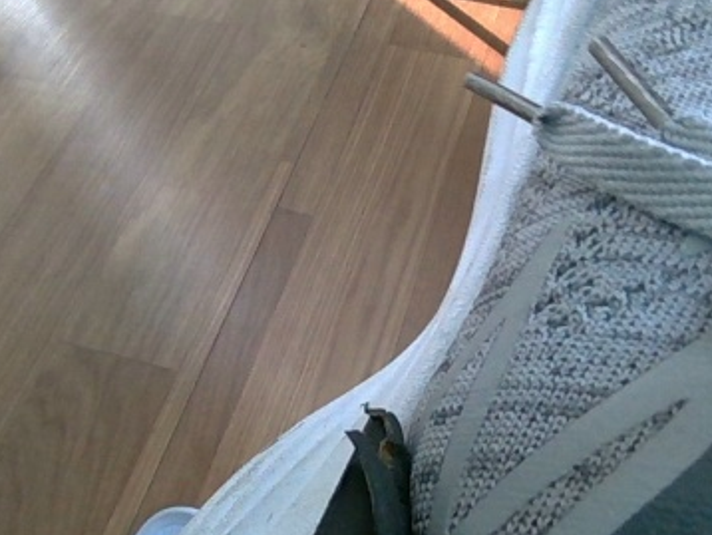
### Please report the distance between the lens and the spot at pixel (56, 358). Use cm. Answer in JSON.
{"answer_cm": 62.9}

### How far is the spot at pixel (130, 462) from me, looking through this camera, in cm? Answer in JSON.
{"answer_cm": 58.0}

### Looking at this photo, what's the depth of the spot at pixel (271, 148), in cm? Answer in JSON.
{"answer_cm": 75.9}

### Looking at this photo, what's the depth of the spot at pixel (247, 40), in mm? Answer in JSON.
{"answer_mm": 857}

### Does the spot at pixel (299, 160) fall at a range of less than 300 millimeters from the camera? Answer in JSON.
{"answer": false}

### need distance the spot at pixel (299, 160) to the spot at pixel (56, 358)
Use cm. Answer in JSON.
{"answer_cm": 28.2}

